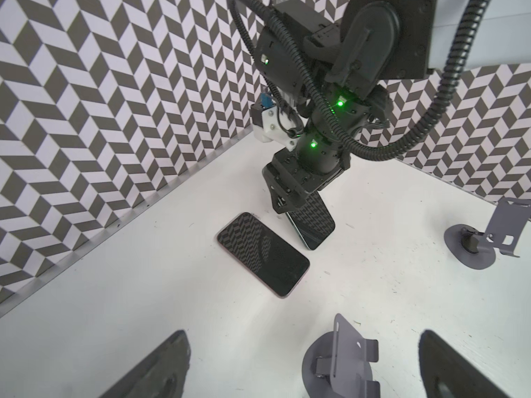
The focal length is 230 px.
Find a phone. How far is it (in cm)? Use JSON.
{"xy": [268, 255], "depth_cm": 37.0}
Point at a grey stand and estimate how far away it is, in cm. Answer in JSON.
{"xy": [340, 355], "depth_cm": 20.7}
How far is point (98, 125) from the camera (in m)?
0.327
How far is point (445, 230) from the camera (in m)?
0.434
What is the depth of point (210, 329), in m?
0.308
